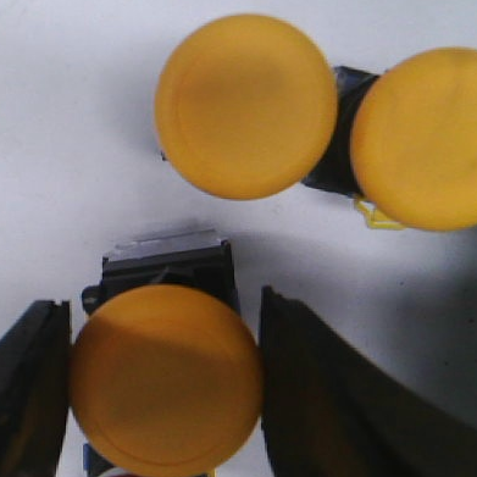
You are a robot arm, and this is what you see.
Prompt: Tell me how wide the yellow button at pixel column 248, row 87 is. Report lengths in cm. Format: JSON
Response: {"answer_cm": 3.7}

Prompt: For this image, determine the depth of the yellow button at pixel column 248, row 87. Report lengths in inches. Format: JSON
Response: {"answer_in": 4.8}

